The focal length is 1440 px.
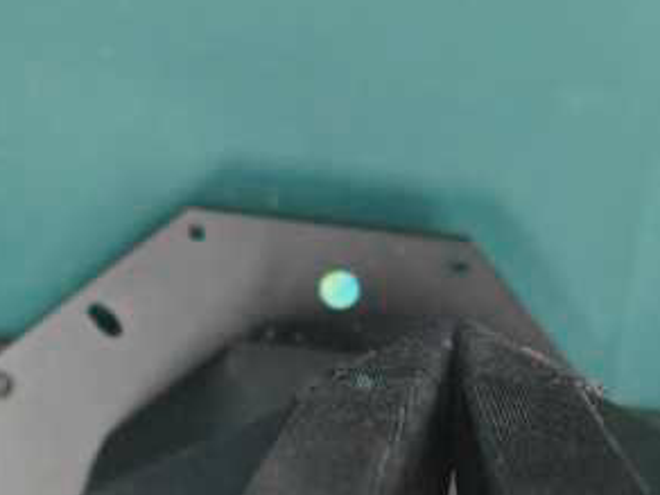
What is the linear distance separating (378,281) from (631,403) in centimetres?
9.6

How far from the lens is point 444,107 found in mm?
439

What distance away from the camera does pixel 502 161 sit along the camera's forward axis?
1.456ft

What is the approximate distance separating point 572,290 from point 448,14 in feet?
0.32

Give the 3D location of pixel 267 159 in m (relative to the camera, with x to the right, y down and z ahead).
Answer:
(-0.019, -0.027, 0.445)

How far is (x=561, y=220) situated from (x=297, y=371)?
0.10 metres

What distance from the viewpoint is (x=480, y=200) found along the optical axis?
44.8 centimetres

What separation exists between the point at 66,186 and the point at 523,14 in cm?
14.8

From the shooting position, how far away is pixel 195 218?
0.44 m

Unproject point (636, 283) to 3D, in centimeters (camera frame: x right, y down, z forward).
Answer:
(9.8, 1.1, 45.5)

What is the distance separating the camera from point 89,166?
0.45 m

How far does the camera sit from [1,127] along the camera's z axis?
17.47 inches

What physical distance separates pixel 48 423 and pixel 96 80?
0.11 meters

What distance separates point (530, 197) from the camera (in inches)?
17.61

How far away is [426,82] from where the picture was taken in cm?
43.7

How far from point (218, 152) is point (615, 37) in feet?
0.41

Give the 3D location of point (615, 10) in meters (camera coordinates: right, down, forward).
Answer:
(0.086, -0.071, 0.429)

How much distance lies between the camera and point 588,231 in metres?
0.45
